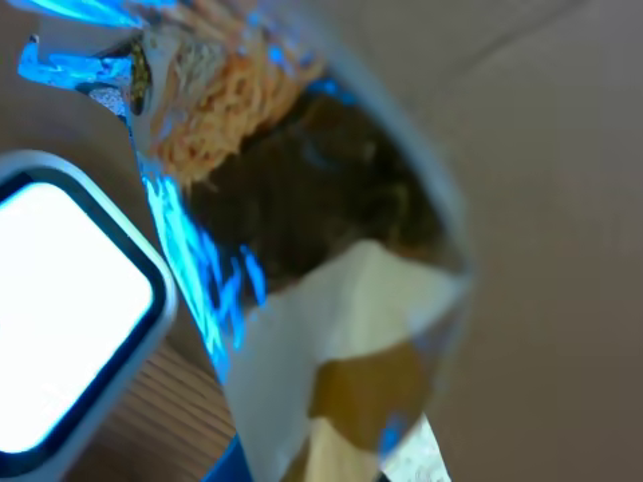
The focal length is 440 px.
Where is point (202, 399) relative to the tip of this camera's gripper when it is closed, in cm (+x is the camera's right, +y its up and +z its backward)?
(-7.4, -7.2, -19.3)

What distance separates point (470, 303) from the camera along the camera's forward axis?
11.46 inches

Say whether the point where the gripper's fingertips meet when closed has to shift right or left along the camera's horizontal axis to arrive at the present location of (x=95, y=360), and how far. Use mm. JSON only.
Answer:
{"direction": "left", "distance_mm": 73}

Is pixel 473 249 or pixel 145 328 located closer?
pixel 145 328

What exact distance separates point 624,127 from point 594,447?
30.6cm

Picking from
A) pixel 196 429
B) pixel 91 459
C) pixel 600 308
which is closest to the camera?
pixel 91 459

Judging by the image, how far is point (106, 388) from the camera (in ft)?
0.476

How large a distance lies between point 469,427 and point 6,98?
40.1cm

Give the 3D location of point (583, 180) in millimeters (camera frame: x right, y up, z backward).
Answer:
(140, 33, -240)

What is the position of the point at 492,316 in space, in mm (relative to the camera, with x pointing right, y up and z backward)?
(114, -51, -299)

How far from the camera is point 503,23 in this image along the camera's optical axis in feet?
0.643

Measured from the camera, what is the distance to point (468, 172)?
0.779 ft

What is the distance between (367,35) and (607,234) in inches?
7.17

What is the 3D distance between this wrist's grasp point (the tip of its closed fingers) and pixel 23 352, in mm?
94

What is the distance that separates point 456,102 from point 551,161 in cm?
6.3

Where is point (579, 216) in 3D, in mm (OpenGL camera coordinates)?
(146, 14, -254)

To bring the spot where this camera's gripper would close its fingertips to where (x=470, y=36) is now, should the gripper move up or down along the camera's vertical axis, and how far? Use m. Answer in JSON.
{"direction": "up", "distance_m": 0.127}

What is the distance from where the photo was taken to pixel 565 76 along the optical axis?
0.687 ft

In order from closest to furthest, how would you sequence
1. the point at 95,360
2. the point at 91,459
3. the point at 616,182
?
the point at 95,360, the point at 91,459, the point at 616,182

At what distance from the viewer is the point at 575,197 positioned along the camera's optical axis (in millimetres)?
247

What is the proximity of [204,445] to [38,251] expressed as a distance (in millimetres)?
182

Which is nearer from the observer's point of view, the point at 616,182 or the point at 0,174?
the point at 0,174

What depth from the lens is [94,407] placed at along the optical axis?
14.0 centimetres

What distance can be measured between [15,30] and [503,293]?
0.305m

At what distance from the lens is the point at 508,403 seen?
0.355m

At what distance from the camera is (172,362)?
28.0 centimetres
